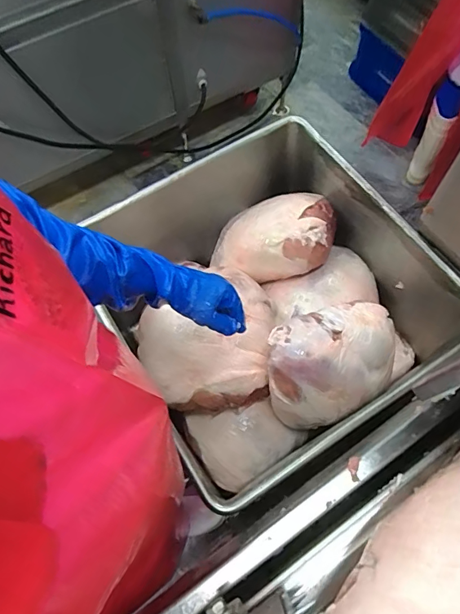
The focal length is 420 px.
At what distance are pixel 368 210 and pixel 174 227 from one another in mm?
539

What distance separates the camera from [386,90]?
6.579 ft

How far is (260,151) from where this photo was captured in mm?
1114

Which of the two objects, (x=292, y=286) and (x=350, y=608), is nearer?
(x=350, y=608)

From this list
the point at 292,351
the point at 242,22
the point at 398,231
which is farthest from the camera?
the point at 242,22

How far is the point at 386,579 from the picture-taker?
0.33 meters

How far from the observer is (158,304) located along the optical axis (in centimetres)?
61.1

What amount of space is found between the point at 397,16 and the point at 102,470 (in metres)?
2.30

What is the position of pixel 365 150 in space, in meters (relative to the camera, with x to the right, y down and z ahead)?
(0.620, -0.717, 1.946)

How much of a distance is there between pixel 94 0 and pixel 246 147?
740 mm

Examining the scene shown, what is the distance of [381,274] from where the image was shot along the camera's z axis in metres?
1.10

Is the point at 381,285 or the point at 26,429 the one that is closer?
the point at 26,429

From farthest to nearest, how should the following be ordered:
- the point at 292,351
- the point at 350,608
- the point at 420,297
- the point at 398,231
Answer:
the point at 420,297, the point at 398,231, the point at 292,351, the point at 350,608

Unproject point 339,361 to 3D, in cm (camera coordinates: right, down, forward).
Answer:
(21.7, 10.8, 83.6)

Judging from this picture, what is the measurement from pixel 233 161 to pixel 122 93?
77.6 centimetres

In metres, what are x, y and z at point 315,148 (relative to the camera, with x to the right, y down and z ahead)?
(0.214, -0.392, 1.055)

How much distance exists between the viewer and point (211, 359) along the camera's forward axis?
94.3 centimetres

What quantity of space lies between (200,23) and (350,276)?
1052 millimetres

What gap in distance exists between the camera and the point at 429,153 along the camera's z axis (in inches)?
66.05

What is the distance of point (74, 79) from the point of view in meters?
1.56

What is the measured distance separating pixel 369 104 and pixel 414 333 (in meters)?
1.49

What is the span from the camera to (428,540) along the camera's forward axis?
0.34 metres

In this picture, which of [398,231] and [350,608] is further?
[398,231]
